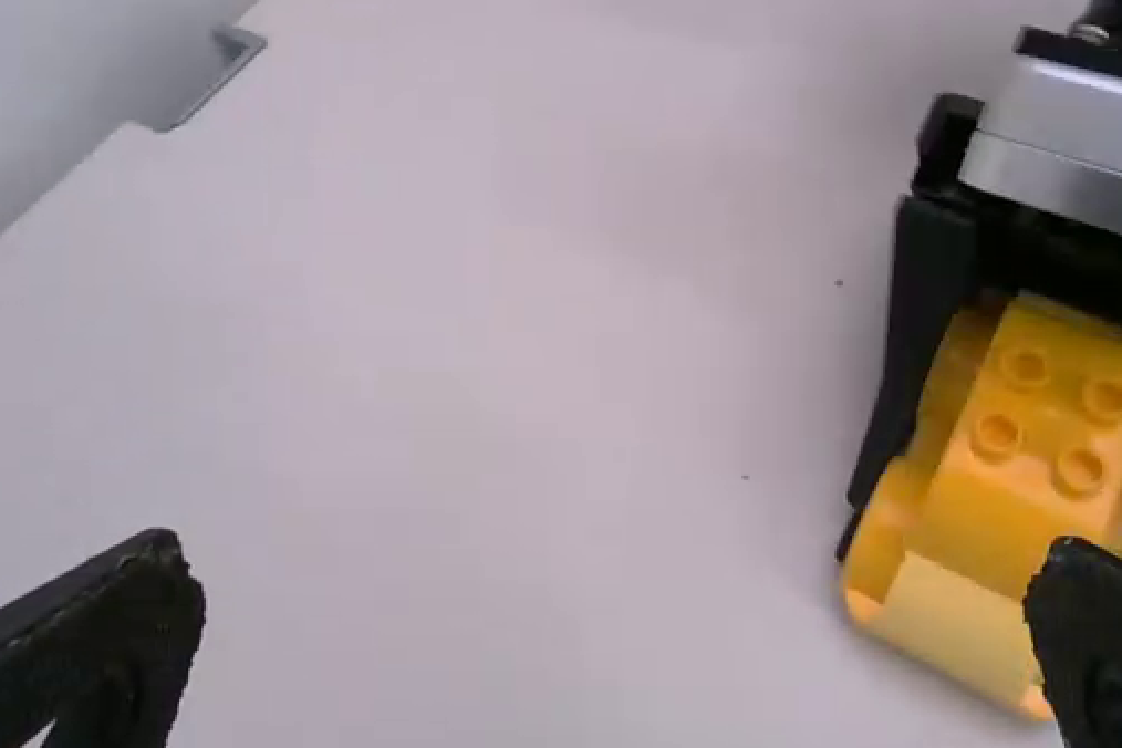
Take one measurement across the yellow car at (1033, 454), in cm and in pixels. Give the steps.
True span ≈ 8.9 cm
Edges: (933, 668), (1099, 317)
Apparent span = √((1099 - 933)² + (668 - 317)²) = 388 px
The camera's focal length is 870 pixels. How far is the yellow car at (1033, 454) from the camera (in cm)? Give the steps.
Depth = focal length · true span / apparent span = 870 · 8.9 / 388 = 20.0 cm
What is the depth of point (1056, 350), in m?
0.191
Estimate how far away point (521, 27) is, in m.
0.375
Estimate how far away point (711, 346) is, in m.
0.268
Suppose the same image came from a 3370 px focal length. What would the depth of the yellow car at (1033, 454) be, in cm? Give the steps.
Depth = focal length · true span / apparent span = 3370 · 8.9 / 388 = 77.3 cm
